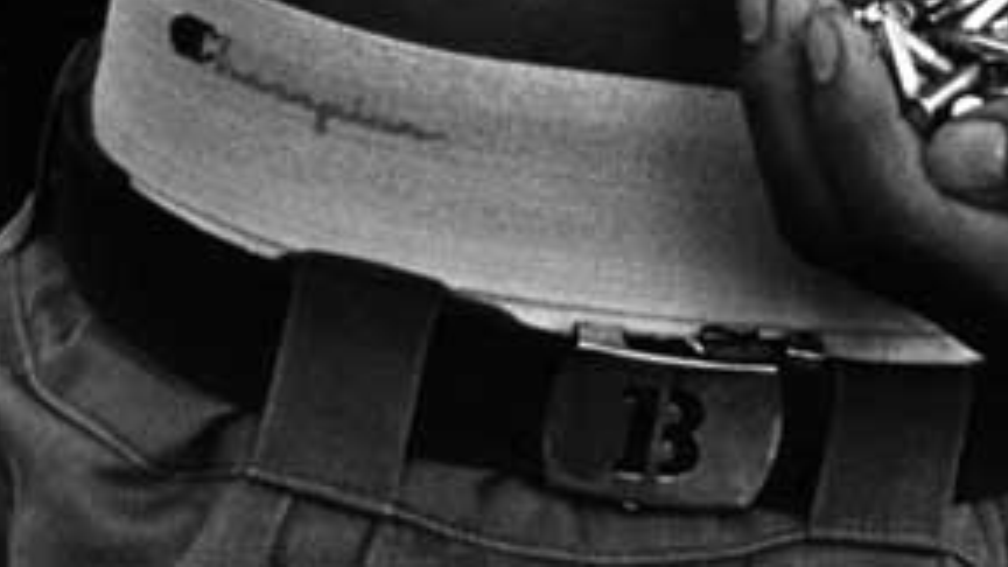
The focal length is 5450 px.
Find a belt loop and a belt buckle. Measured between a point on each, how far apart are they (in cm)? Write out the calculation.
Belt loop: pixel (344, 376), depth ~ 130.9 cm
Belt buckle: pixel (666, 418), depth ~ 131.0 cm
Difference across the image ~ 7.8 cm
Depth difference = 131.0 - 130.9 = 0.1 cm
Total distance = sqrt(difference across the image**2 + depth difference**2) = sqrt(7.8**2 + 0.1**2) = 7.8 cm
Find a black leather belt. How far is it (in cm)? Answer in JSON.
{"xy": [530, 365], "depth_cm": 131.2}
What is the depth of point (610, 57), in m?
1.327
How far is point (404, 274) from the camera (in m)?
1.311
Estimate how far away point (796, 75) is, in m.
1.235
